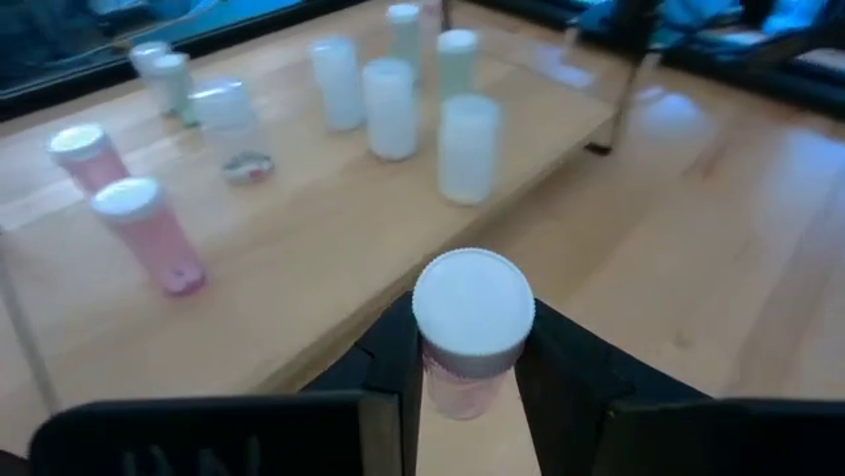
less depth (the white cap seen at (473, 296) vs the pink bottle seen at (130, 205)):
The white cap.
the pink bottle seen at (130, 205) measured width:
2.5 cm.
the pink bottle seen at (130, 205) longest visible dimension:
6.7 cm.
